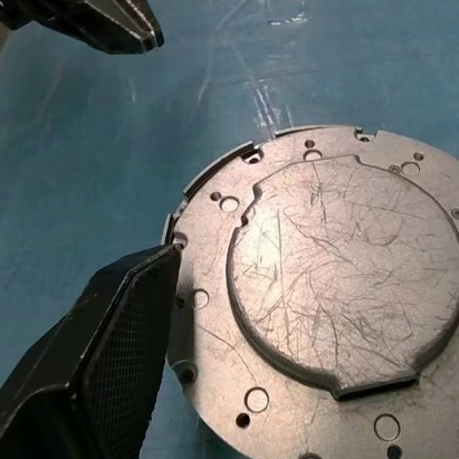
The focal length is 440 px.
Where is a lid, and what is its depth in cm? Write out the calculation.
Pixel: (347, 297)
Edges: (239, 226), (453, 327)
Span in pixels = sqrt((453 - 239)^2 + (327 - 226)^2) = 237 px
True span: about 5.3 cm
Distance from the camera = focal length * true span / span in pixels = 440 * 5.3 / 237 = 9.8 cm
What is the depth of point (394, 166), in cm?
11.9
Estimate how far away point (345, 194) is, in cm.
11.0
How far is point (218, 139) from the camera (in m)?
0.201
